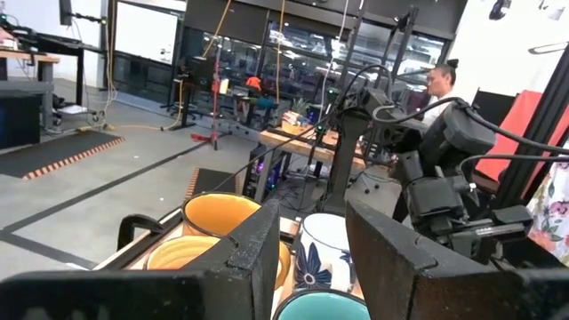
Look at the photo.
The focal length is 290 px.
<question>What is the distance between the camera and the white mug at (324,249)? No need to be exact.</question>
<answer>0.33 m</answer>
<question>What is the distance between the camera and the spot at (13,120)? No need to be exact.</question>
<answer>2.66 m</answer>
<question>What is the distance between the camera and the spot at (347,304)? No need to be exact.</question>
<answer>0.26 m</answer>
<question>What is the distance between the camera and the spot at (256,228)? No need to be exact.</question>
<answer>0.08 m</answer>
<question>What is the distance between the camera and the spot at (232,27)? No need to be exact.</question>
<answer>4.59 m</answer>
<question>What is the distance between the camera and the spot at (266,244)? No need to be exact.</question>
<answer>0.07 m</answer>
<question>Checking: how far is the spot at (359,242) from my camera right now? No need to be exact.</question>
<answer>0.09 m</answer>
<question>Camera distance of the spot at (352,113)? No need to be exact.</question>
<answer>0.62 m</answer>
